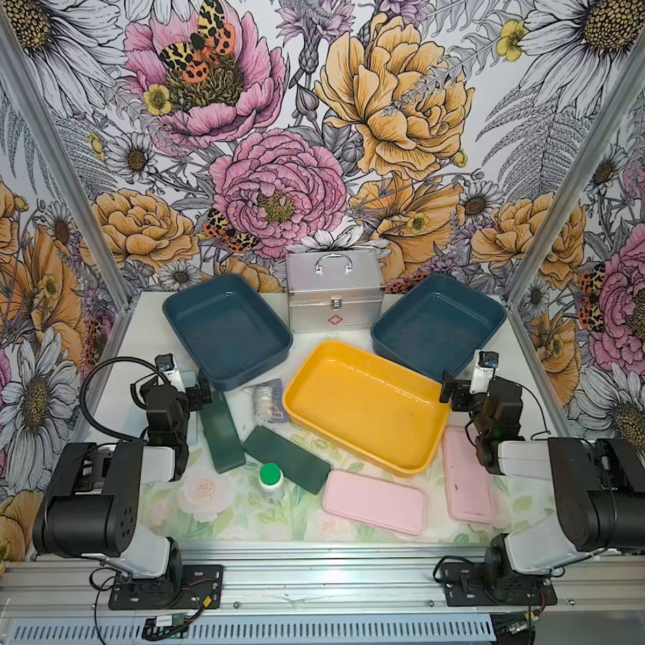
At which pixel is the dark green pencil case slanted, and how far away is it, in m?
(306, 471), 0.882 m
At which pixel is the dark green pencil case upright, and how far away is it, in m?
(226, 452), 0.914 m
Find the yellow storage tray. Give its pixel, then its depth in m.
(335, 389), 1.027 m
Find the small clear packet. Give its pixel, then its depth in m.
(270, 406), 0.965 m
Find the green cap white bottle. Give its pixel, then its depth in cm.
(271, 475), 79.2 cm
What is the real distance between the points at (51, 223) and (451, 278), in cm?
105.9
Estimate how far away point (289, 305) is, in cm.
107.2
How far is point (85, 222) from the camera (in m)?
1.033
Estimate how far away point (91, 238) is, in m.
1.063
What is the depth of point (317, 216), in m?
1.070
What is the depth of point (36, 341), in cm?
87.1
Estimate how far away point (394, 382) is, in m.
1.032
